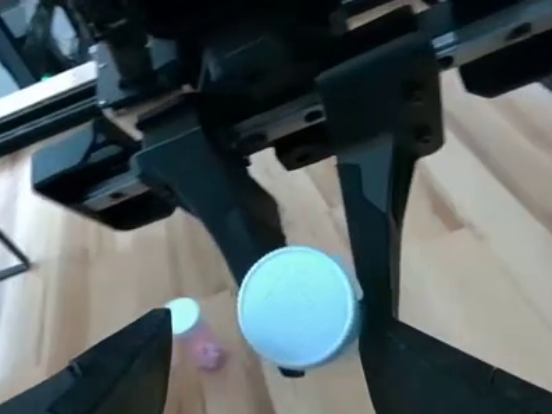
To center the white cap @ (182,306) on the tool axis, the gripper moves 4.3 centimetres left and 7.3 centimetres down.
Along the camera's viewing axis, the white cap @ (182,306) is 28.6 centimetres out.
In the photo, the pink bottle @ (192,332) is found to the left of the gripper.
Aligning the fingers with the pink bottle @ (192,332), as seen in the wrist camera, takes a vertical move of 8.7 centimetres down.
